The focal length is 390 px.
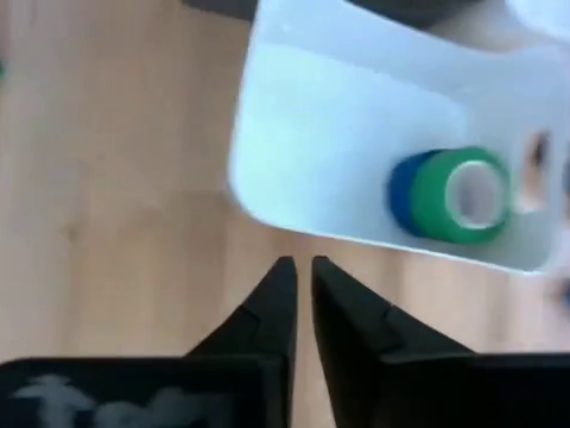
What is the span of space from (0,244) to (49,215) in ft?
0.095

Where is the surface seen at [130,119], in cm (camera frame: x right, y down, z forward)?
(-9.5, -5.8, 23.3)

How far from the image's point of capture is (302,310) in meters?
0.254

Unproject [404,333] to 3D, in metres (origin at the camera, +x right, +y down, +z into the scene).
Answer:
(0.020, 0.020, 0.065)

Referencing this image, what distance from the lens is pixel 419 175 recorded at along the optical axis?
0.848ft

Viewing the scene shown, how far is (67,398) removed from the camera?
0.033 meters

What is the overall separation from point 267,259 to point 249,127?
88 millimetres

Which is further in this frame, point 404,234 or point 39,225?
point 404,234

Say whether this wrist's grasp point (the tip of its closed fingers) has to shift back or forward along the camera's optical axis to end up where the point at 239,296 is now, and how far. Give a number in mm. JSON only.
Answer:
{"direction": "forward", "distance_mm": 139}

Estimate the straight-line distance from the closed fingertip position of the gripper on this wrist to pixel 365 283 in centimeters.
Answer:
17.7

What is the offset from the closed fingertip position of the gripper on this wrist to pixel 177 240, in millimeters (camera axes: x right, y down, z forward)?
(-75, -2, 129)

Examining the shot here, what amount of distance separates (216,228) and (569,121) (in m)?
0.226

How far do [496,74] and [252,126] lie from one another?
165 mm

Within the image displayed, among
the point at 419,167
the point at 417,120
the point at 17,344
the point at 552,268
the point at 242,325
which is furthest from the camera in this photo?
the point at 552,268

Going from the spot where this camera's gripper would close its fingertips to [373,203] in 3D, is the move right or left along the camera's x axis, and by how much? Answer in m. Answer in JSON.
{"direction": "right", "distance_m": 0.056}

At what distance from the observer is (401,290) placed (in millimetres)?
285

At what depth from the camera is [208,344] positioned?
6.1 cm

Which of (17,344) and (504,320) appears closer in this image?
(17,344)

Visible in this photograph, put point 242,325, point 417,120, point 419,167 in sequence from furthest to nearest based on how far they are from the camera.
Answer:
point 417,120, point 419,167, point 242,325

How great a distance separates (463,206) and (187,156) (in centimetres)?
18.2

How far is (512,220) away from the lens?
0.255 m

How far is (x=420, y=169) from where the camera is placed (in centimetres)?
26.1

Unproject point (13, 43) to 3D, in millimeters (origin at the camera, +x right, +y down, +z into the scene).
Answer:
(-156, -98, 215)

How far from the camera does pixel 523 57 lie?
0.240 metres

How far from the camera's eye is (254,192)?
25.3cm

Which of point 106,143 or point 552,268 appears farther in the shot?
point 552,268

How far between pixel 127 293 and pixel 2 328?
0.067m
